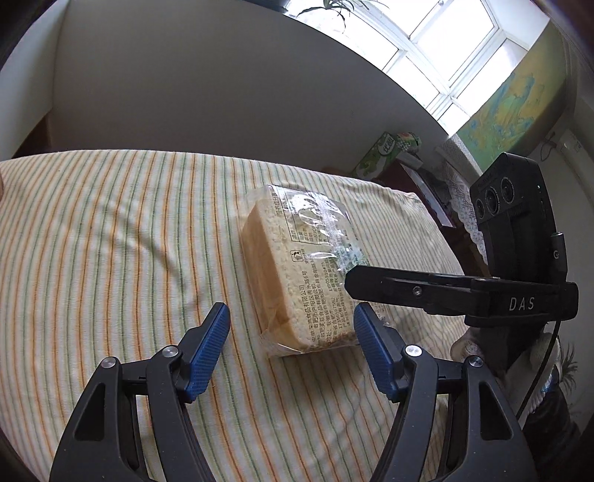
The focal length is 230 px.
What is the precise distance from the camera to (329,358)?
14.1 cm

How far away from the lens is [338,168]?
0.87 m

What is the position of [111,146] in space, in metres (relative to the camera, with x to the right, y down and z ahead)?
(-0.513, -0.283, 0.449)

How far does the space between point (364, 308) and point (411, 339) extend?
0.426 ft

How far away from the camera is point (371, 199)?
11.76 inches

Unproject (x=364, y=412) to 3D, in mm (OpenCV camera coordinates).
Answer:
(51, 119, 125)

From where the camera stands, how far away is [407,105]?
2.154 feet

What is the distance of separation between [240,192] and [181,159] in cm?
6.4

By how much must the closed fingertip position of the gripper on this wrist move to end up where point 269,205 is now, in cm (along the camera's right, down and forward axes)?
(-1.4, -5.9, 0.7)

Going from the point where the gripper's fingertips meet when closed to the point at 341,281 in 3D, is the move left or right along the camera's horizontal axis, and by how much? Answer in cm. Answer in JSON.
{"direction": "right", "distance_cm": 2.9}

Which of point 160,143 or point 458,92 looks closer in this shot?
point 160,143

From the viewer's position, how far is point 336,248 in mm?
147

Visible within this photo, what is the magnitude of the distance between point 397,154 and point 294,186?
2.267 feet

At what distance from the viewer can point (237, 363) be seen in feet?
0.37

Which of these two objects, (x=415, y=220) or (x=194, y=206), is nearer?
(x=194, y=206)

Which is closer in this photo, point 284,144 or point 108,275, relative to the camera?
point 108,275

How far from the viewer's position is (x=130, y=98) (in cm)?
37.0

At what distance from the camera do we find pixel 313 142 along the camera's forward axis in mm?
725

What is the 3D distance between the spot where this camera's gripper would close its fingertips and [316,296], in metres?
0.02

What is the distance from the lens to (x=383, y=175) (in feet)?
2.64

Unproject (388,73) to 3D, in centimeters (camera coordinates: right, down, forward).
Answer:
(69.8, -126.1, 121.0)

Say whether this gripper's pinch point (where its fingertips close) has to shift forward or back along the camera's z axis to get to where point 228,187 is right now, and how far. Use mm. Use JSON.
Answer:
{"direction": "forward", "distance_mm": 55}

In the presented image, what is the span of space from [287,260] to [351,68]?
2.197 ft

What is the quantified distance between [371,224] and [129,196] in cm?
24.8

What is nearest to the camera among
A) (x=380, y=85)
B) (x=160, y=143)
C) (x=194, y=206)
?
(x=194, y=206)

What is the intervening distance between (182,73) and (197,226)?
19.88 inches

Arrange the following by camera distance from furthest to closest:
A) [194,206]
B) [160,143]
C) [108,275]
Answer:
[160,143]
[194,206]
[108,275]
